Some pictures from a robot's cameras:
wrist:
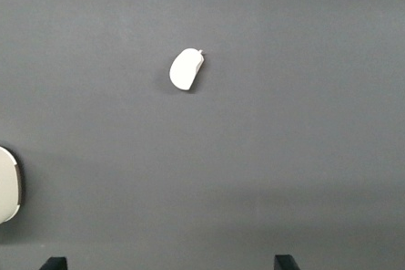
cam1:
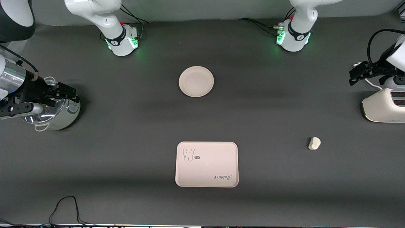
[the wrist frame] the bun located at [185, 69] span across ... 4.2 cm
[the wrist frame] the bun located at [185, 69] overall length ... 6.6 cm
